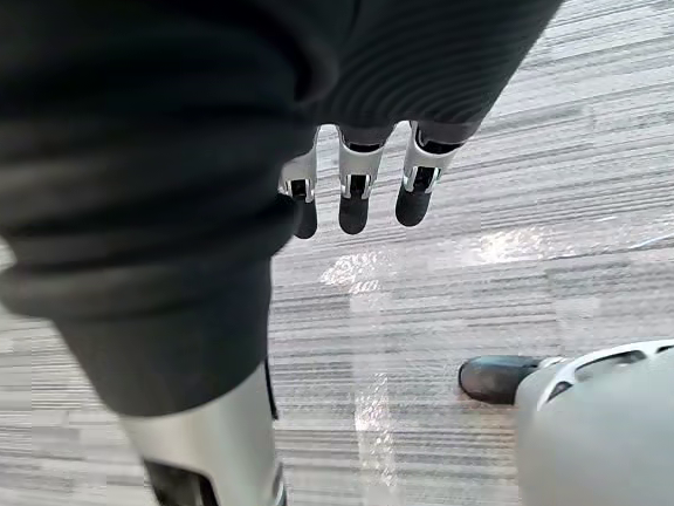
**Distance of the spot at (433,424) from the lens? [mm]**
Approximately 522 mm.

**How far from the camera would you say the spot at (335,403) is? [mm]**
Approximately 564 mm.

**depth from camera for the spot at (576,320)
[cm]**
Approximately 51.1 cm.

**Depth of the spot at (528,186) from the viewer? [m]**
Approximately 0.575 m.

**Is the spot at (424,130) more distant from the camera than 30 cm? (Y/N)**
N.

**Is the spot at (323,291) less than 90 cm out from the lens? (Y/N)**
Y.

